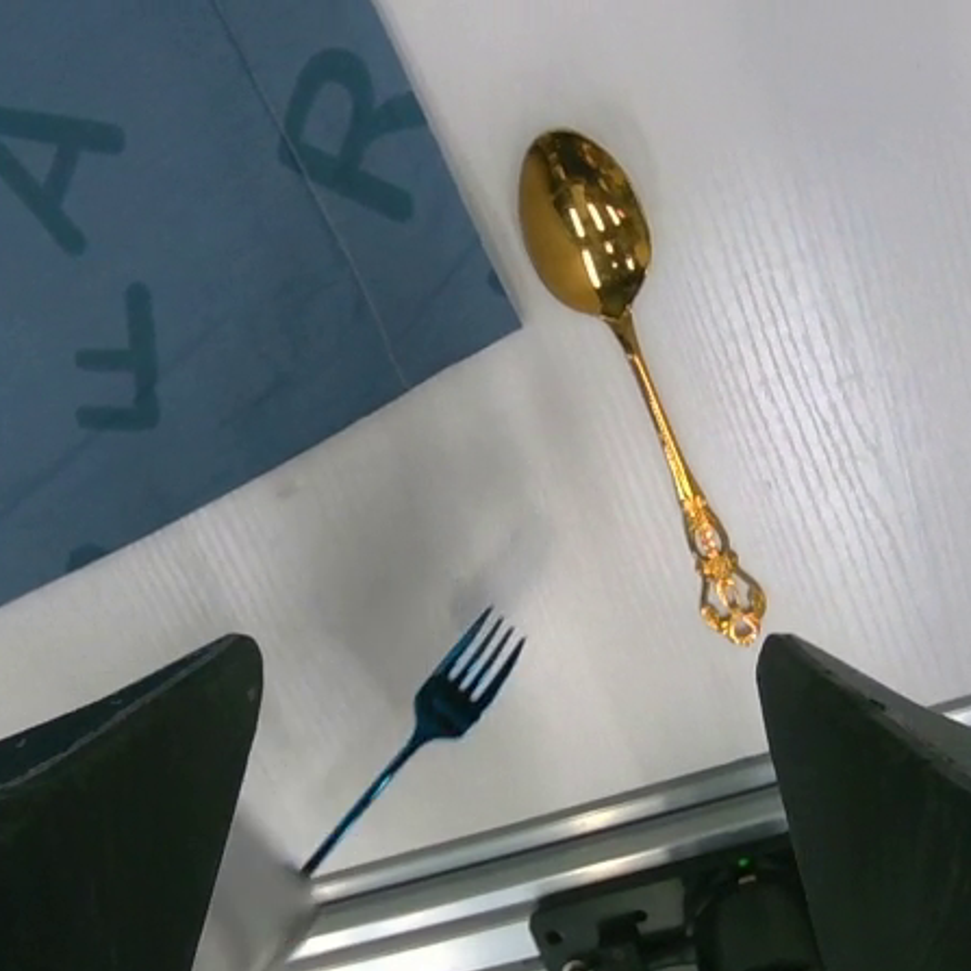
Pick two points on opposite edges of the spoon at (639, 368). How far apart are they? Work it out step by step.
Real size ≈ 20.6 cm
Edge pixels: (546, 133), (749, 641)
Size in the image = sqrt((749 - 546)^2 + (641 - 133)^2) = 547 px
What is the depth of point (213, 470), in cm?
34.4
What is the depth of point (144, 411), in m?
0.339
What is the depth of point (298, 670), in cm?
36.7
